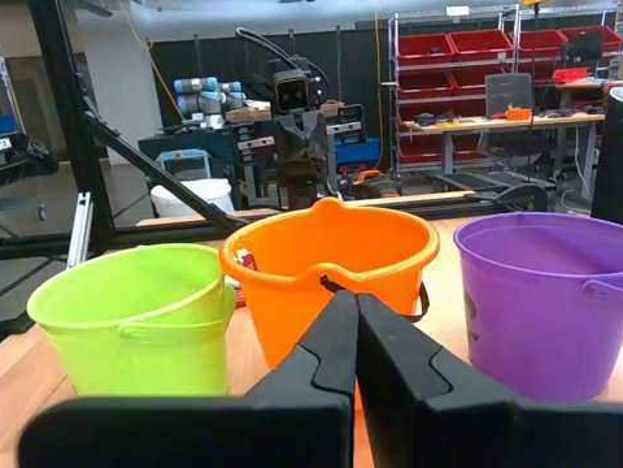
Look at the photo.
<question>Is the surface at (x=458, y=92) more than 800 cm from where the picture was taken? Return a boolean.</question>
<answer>false</answer>
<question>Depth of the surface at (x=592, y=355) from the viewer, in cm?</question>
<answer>roughly 29.9 cm</answer>
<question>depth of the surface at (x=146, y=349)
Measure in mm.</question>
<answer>roughly 276 mm</answer>
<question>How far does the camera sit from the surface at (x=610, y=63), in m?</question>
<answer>roughly 3.618 m</answer>
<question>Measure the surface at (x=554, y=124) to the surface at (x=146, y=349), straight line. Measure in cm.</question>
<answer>roughly 372.0 cm</answer>
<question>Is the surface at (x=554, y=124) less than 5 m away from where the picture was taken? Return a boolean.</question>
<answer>true</answer>
